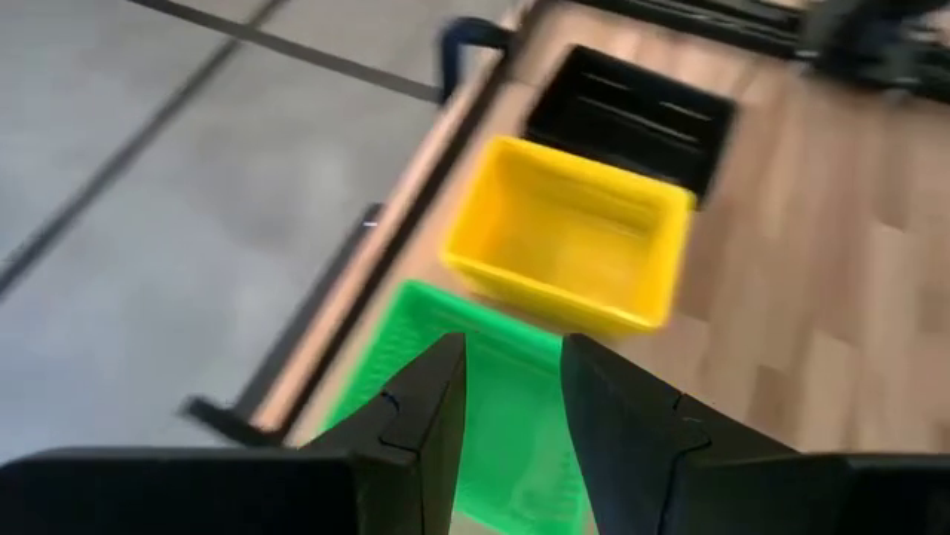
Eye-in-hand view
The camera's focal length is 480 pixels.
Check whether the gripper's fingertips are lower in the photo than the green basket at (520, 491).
no
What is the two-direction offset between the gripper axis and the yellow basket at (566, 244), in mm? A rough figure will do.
right 62, down 60
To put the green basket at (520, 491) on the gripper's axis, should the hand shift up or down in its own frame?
down
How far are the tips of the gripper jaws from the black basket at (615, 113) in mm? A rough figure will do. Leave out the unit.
411
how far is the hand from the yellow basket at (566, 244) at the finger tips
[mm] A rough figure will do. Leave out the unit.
302
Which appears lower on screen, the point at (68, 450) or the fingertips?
the point at (68, 450)
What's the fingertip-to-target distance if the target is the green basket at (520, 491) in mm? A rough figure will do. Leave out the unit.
249
